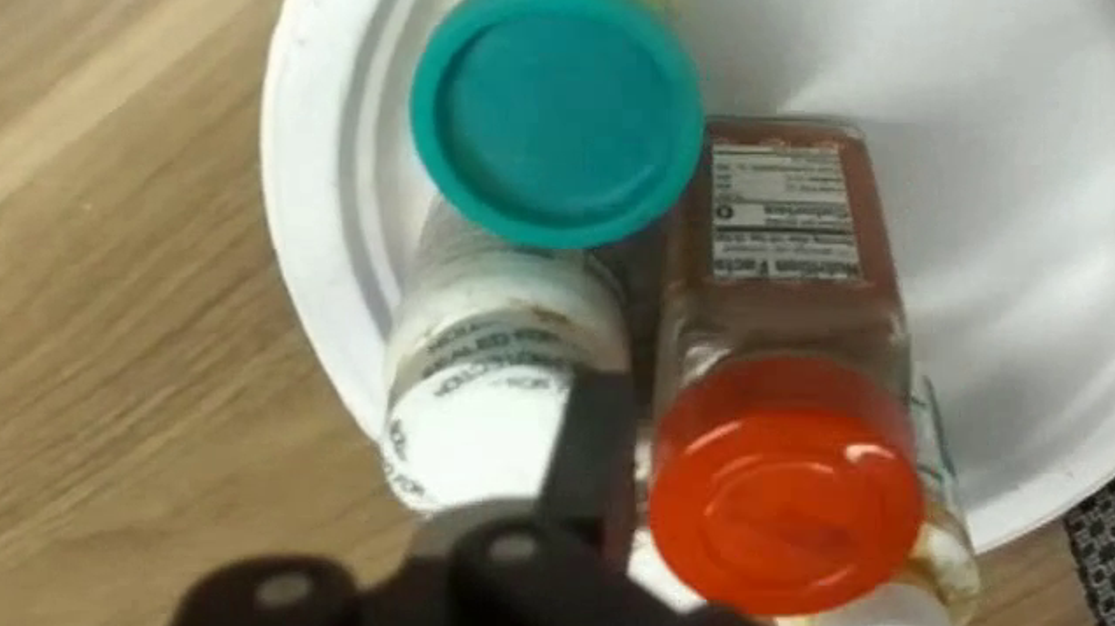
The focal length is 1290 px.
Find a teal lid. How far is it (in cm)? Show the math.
Pixel: (560, 114)
Edges: (411, 111), (702, 111)
Size in pixels = 702 − 411 = 291 px
True size ≈ 5.0 cm
Depth = focal length × true size / size in pixels = 1290 × 5.0 / 291 = 22.2 cm
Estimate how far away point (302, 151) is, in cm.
26.2
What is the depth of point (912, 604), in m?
0.221
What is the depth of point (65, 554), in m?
0.347
